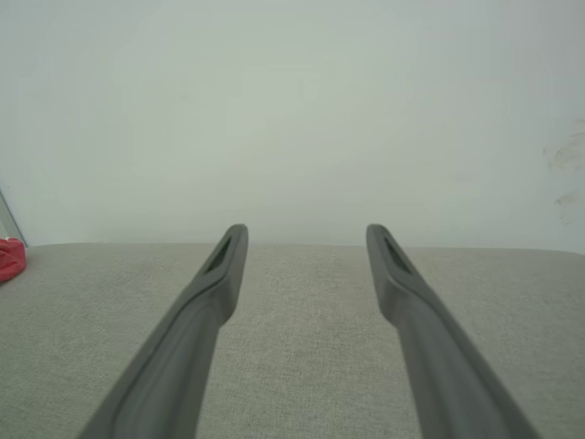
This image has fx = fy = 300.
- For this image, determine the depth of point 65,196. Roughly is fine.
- 81 cm
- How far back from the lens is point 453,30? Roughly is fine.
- 48 cm
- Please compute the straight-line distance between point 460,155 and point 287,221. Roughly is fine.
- 38 cm
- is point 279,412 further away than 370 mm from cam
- no
